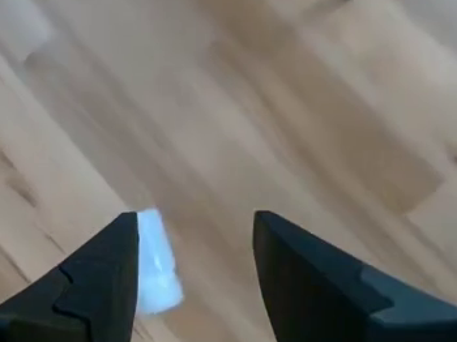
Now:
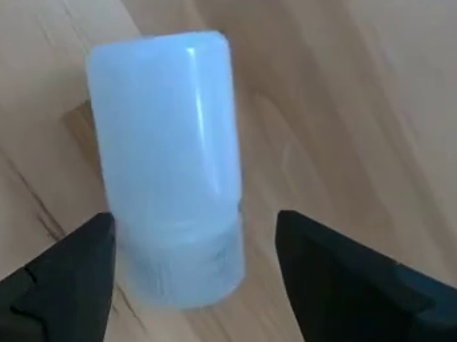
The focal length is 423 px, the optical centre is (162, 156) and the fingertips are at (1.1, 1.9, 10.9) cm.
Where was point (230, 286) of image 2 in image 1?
[180, 295]
